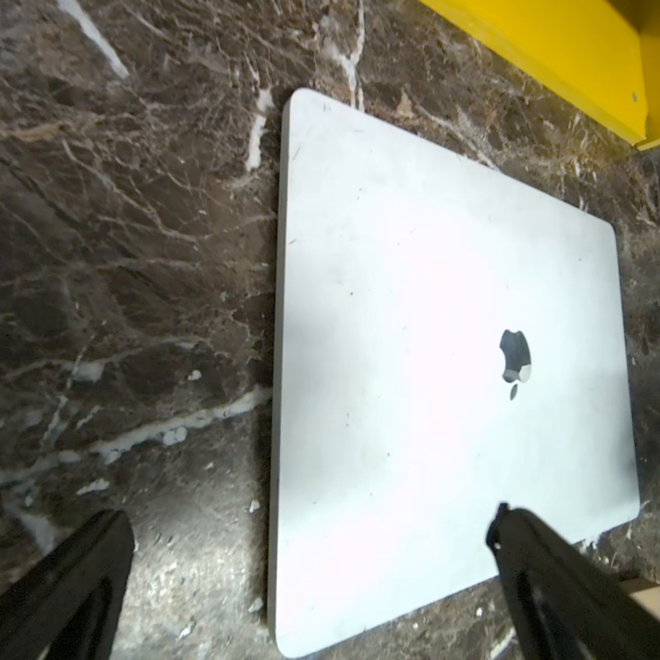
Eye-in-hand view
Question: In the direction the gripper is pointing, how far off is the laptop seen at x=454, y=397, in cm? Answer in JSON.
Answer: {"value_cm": 9.1}

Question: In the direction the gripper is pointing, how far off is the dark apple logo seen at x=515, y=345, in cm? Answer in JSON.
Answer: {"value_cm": 12.8}

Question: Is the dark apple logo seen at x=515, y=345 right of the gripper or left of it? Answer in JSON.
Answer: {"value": "right"}

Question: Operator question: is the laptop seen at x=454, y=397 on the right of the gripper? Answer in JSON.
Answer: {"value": true}

